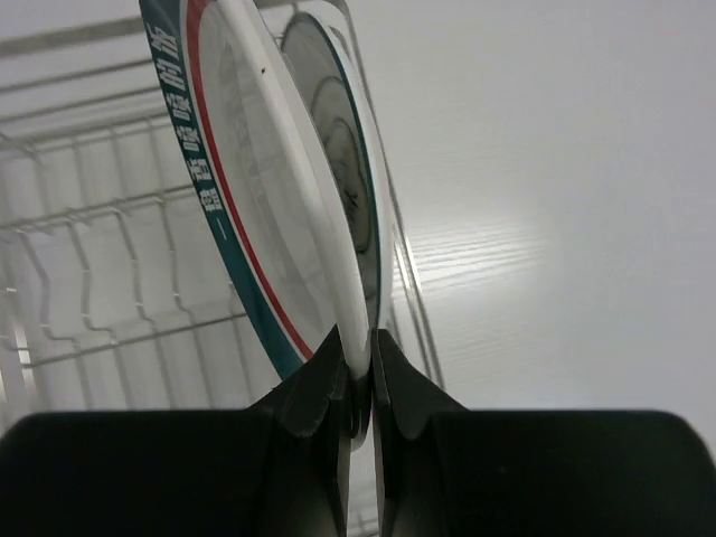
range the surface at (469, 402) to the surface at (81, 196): 367 mm
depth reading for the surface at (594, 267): 387 mm
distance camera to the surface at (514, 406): 375 mm
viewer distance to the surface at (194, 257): 364 mm
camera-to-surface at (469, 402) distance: 372 mm
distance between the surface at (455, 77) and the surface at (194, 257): 275 mm
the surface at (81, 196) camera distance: 360 mm
